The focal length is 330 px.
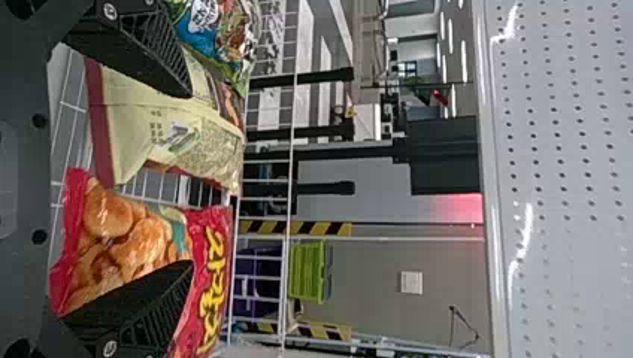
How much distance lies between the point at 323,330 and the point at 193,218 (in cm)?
188.0

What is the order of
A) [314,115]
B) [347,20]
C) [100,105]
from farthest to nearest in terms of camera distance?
[347,20]
[314,115]
[100,105]

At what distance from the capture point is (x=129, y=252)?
0.232 meters

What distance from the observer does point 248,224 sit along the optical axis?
222.9cm

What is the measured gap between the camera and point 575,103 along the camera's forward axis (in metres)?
0.371

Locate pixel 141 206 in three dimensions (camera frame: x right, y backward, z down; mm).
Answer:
(-142, -254, 23)

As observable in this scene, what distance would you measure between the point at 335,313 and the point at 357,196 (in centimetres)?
75.9

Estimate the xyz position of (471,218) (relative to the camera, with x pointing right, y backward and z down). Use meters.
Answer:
(0.892, -1.926, 0.244)

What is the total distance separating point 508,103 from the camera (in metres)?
0.387

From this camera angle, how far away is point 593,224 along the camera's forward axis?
342 mm

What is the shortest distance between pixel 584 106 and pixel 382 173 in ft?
5.751

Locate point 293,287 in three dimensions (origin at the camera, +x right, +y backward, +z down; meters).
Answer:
(-0.155, -1.790, 0.606)

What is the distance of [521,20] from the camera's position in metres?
0.410

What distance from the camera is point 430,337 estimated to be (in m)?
1.852

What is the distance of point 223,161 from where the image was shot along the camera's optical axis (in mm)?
379

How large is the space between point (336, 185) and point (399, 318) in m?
0.930

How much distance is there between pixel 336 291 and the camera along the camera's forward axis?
6.734 ft

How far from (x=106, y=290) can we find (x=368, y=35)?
8280 millimetres

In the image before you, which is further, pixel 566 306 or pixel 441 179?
pixel 441 179

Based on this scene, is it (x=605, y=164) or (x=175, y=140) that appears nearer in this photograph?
(x=175, y=140)

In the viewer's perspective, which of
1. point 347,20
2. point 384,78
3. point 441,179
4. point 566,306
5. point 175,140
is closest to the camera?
point 175,140

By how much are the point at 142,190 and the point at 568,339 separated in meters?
0.455
